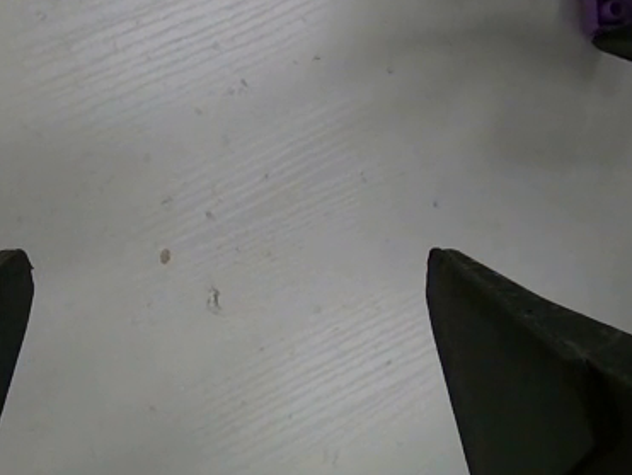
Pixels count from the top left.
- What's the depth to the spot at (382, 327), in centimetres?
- Approx. 30.1 centimetres
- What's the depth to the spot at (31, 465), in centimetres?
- Approx. 25.2 centimetres
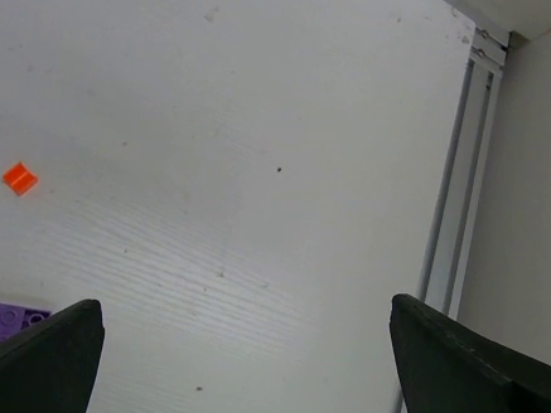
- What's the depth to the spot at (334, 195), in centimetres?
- Approx. 44.4 centimetres
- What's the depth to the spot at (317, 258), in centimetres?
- Approx. 42.0 centimetres
